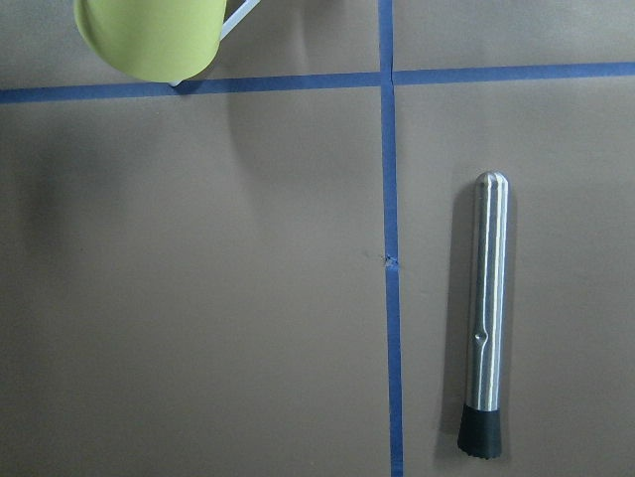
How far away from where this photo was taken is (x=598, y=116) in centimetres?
33.7

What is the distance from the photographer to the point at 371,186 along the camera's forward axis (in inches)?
13.42

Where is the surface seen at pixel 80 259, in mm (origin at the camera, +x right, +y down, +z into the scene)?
(-177, 14, 345)

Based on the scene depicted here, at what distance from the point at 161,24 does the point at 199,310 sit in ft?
0.677

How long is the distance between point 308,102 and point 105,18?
15.2 centimetres

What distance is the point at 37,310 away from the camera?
0.349 metres

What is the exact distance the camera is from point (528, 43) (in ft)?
1.084

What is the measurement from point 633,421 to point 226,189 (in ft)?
1.203

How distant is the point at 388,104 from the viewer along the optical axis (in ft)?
1.098

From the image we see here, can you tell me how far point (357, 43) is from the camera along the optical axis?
32.9cm

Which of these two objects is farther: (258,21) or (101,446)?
(101,446)

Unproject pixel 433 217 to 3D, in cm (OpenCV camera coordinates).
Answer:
(8.6, -1.8, 34.4)

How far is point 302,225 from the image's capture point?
0.344 meters

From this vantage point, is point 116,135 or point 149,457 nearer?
point 116,135

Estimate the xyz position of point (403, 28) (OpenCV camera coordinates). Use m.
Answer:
(0.061, -0.152, 0.329)

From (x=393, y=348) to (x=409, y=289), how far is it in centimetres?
4.7

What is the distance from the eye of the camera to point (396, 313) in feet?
1.154

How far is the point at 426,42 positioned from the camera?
0.330 m

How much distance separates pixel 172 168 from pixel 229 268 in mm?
85

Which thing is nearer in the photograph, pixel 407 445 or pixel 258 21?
pixel 258 21

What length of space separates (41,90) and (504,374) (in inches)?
15.94
